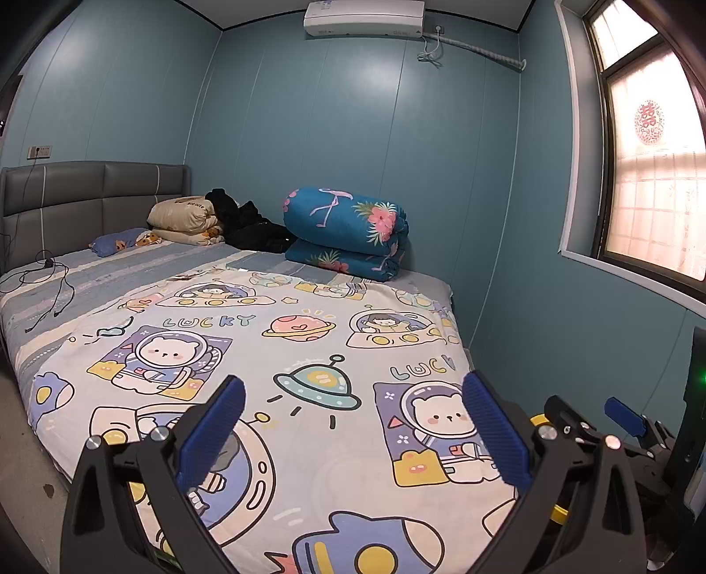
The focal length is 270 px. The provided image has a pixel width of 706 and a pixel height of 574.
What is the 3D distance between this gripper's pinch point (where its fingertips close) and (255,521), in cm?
24.0

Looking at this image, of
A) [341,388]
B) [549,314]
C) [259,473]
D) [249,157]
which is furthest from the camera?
[249,157]

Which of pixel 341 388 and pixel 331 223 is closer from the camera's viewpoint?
pixel 341 388

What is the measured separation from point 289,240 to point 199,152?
4.464ft

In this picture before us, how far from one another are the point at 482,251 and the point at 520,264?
1.432 ft

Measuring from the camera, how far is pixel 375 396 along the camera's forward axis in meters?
0.484

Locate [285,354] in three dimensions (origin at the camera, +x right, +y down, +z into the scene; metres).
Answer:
(-0.147, 0.120, 0.573)

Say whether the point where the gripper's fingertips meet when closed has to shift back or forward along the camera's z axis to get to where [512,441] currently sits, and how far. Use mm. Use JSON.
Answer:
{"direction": "back", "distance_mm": 60}

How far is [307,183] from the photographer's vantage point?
5.878ft

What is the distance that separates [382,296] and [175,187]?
83.64 inches

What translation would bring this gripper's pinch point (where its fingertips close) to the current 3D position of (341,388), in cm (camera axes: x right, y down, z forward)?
(-2.1, 13.3, 36.7)

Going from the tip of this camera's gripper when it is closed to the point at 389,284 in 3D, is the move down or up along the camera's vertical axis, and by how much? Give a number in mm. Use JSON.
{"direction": "up", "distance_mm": 113}

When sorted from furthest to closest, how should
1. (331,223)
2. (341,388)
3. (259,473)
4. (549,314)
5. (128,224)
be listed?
(128,224)
(331,223)
(549,314)
(341,388)
(259,473)

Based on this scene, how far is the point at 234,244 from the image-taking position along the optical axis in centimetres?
171.8

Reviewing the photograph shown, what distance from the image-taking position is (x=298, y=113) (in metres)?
1.644

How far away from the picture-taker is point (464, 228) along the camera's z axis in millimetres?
1642

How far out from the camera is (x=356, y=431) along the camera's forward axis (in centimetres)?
39.1

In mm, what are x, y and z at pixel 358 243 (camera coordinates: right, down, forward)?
(25, -277, 1315)

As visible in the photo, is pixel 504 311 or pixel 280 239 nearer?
pixel 504 311

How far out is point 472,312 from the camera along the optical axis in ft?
5.859

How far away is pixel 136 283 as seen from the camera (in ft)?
2.883

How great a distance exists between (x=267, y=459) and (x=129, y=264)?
137.7cm

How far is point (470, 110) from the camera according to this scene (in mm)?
1378

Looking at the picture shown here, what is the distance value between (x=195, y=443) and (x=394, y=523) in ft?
0.911

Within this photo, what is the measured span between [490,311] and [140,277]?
6.395 ft

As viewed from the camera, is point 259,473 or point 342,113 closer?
point 259,473

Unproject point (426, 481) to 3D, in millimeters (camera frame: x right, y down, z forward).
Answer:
(98, 243, 296)
